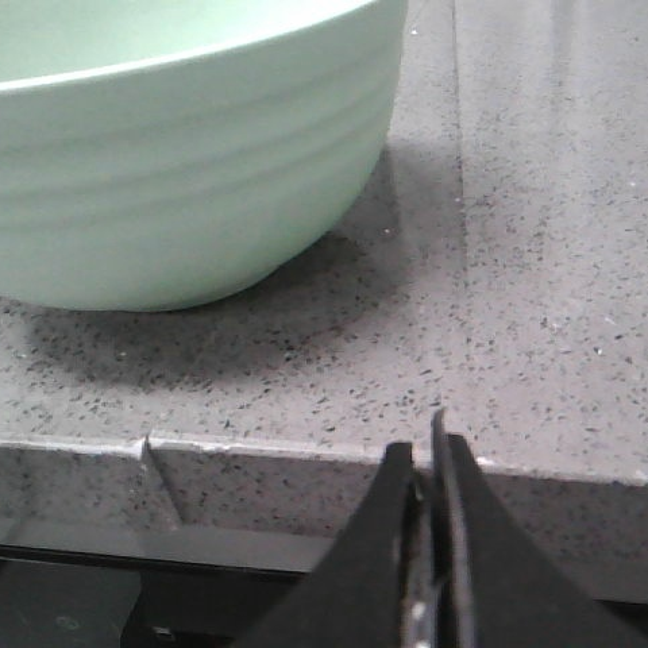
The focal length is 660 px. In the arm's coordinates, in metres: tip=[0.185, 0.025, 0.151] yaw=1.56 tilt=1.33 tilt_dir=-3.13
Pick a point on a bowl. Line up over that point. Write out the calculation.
Bowl: pixel (177, 176)
Going straight down, the gripper lands at: (451, 626)
Offset right in the image ≈ -0.059 m
Offset up in the image ≈ 0.074 m
Image right, in the arm's axes = (cos(yaw), sin(yaw)) = (cos(1.56), sin(1.56)) = (0.011, 1.000)
Image up, in the arm's axes = (-sin(yaw), cos(yaw)) = (-1.000, 0.011)
Move = offset right × image right + offset up × image up = -0.059 × (0.011, 1.000) + 0.074 × (-1.000, 0.011) = (-0.075, -0.058) m
Target = tip + move = (0.185, 0.025) + (-0.075, -0.058) = (0.110, -0.033) m
Length of the move = √((-0.075)² + (-0.058)²) = 0.095 m
Lined up before moving (within 0.02 m)? 0.095 ≥ 0.02, so no
